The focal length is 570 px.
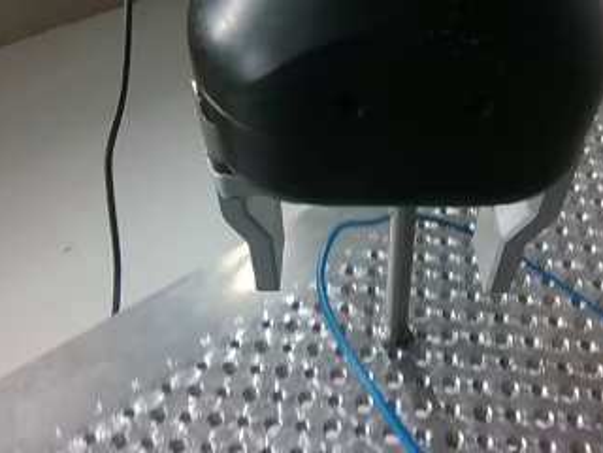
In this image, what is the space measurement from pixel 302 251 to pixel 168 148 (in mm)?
1364

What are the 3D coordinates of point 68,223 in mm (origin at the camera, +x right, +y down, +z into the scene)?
(-564, -6, 1442)

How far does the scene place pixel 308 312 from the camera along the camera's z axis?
31.9cm

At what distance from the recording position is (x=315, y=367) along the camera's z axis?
294 millimetres

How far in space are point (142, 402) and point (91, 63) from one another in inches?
77.74

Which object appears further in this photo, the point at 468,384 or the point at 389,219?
the point at 389,219

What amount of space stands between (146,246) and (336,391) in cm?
115.0

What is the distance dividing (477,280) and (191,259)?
106.4 cm

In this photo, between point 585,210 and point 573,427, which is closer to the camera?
point 573,427

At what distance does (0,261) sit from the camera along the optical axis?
1360mm

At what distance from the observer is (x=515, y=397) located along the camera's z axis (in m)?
0.271

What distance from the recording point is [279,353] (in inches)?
11.89

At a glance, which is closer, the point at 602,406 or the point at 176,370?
the point at 602,406

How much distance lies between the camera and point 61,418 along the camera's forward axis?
287 mm

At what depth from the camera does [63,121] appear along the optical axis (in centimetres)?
178.3

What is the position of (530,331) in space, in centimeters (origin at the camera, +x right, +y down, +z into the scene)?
(12.2, 5.6, 29.7)

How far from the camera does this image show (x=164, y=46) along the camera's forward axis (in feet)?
6.878
